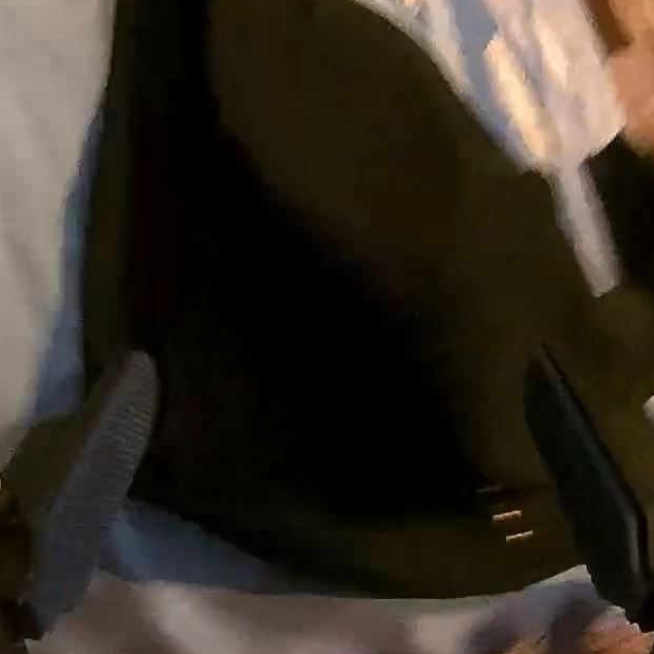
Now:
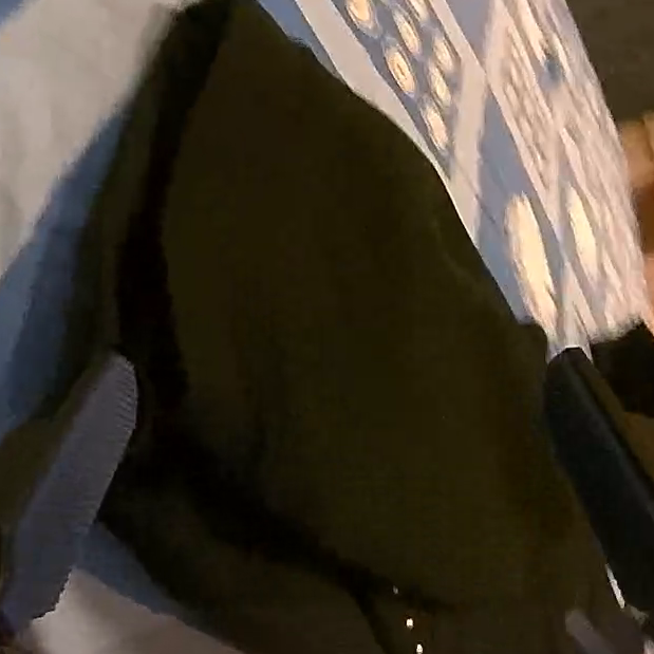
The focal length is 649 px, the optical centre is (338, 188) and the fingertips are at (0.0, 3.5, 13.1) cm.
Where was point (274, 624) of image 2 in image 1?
[376, 556]
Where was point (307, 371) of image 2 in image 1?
[357, 309]
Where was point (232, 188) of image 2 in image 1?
[241, 140]
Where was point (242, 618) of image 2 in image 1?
[341, 559]
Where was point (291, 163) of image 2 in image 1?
[289, 88]
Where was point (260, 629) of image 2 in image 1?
[363, 564]
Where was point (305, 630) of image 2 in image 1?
[408, 551]
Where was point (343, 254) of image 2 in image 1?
[361, 169]
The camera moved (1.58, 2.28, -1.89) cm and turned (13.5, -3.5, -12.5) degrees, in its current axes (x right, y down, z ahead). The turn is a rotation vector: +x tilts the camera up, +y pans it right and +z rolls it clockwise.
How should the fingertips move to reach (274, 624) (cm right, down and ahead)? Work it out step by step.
In image 1: (376, 556)
Lens distortion: too large to triangulate
Estimated depth ≈ 14.7 cm
Right of the camera ≈ -1.8 cm
Down from the camera ≈ 11.9 cm
From the fingertips = (right, down, depth) − fingertips = (-1.8, 11.9, 14.7) − (0.0, 3.5, 13.1) = (-1.8, 8.4, 1.6) cm
Between the fingers? no
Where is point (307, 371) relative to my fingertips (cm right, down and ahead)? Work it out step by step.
In image 1: (357, 309)
Lens distortion: small
Corrected for the turn = (357, 309) rotated by (-13.5, 3.5, 12.5) degrees = (353, 483)
Disparity in y = 483 − 371 = 112 px
Pixels from centre = 483 − 188 = 295 px
Depth = (focal length × move down − pixels from centre × move ahead) / disparity = (649 × 2.28 − 295 × (-1.89)) / 112 = (1479.72 − (-557.55)) / 112 = 2037.27 / 112 = 18.2 cm
Right of the camera ≈ -0.9 cm
Down from the camera ≈ 5.3 cm
From the fingertips = (right, down, depth) − fingertips = (-0.9, 5.3, 18.2) − (0.0, 3.5, 13.1) = (-0.9, 1.8, 5.1) cm
Between the fingers? no
